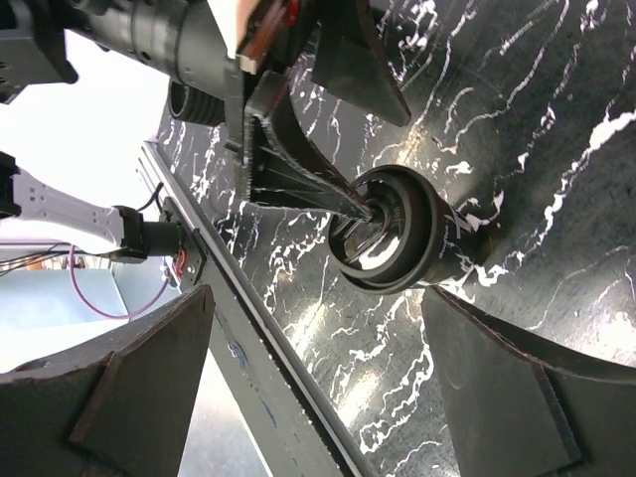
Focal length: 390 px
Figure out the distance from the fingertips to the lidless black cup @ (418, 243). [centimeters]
10.9 cm.
